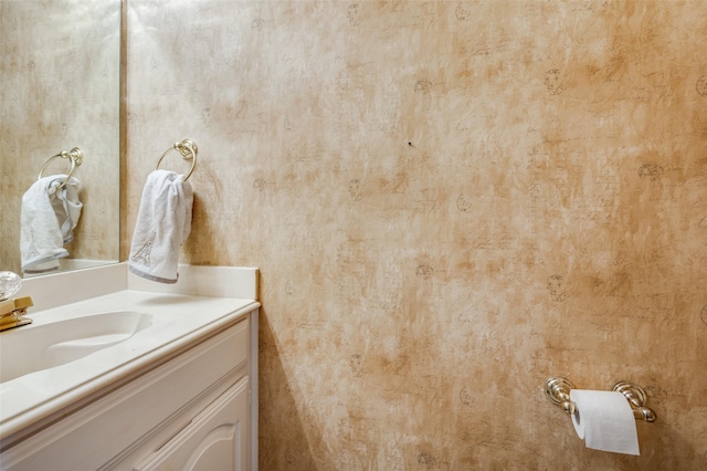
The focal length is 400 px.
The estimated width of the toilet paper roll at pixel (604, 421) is 3.9 inches.
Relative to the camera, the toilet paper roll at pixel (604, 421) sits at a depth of 26.1 inches.
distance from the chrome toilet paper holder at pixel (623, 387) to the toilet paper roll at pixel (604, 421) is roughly 3.8 inches
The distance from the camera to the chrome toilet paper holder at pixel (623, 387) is 28.3 inches.
